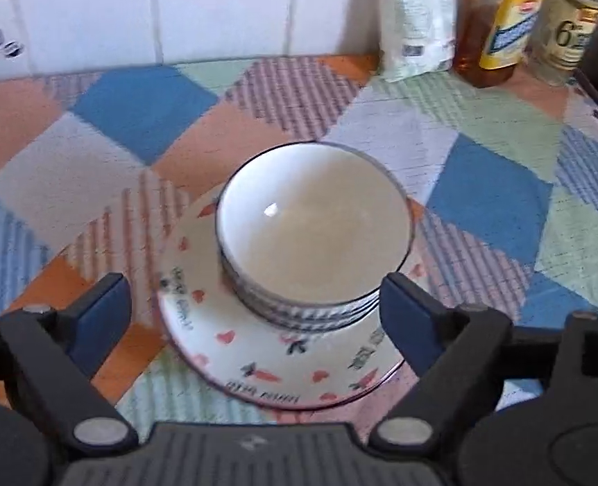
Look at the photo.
distance between the white bag located at x=420, y=17 and the patchwork cloth located at x=35, y=163 (cm): 44.2
dist point x=422, y=82 to point x=439, y=211 (cm): 19.6
est. distance point x=75, y=30 to point x=293, y=389 (cm): 43.2
distance from point x=190, y=314 to point x=492, y=120 (cm): 42.0
front-most of point x=190, y=314, the white bag located at x=420, y=17: point x=190, y=314
point x=492, y=120 depth value (cm): 57.9
greater camera distance (the patchwork cloth located at x=35, y=163, point x=293, y=389): patchwork cloth located at x=35, y=163
depth of point x=439, y=211 (cm): 49.5
